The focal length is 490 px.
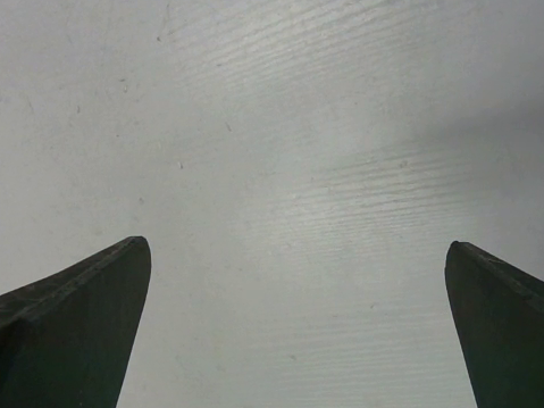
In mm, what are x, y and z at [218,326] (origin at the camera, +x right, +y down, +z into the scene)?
(-32, 74, 304)

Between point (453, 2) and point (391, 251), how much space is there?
0.393 ft

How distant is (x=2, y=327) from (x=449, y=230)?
19.8 cm

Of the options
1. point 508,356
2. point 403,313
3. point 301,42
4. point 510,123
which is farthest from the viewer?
point 403,313

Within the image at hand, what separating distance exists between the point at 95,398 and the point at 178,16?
0.621 ft

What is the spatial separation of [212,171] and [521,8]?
0.17 metres

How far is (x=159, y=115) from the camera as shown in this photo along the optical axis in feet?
0.88

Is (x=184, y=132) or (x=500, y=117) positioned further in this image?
(x=184, y=132)

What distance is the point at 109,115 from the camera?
0.921 feet

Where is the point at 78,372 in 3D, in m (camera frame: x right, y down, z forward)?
(-0.040, 0.035, 0.107)

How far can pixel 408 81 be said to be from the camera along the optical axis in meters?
0.22

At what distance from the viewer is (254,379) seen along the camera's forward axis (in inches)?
12.11

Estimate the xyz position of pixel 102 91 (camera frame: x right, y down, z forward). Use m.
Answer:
(-0.093, -0.062, 0.277)

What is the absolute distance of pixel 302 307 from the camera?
27.8 cm

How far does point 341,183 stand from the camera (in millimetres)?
245

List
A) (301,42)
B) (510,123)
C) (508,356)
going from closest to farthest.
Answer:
(508,356)
(510,123)
(301,42)

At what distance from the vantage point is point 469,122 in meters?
0.21

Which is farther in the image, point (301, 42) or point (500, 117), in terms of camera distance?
point (301, 42)

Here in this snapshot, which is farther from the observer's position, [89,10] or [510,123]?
[89,10]

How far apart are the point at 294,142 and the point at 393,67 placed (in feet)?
0.20

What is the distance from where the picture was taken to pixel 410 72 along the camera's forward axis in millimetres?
215

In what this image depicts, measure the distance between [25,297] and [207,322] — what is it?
21.4 cm

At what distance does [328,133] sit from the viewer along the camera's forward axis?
0.782ft
